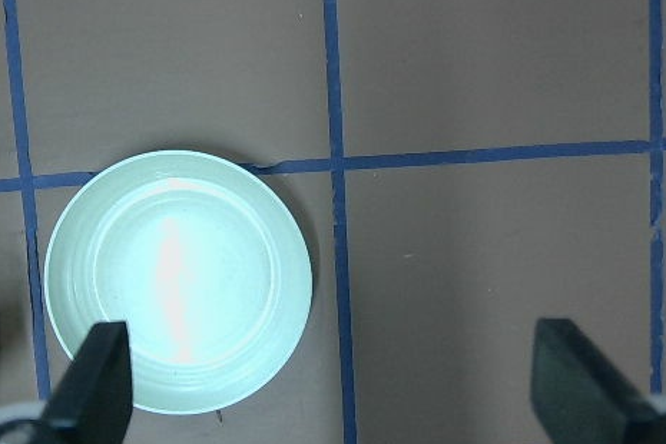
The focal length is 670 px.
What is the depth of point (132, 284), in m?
0.513
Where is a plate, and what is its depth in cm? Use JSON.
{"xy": [176, 245], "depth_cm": 51.0}
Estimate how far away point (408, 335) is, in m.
0.518
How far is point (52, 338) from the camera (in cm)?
52.3
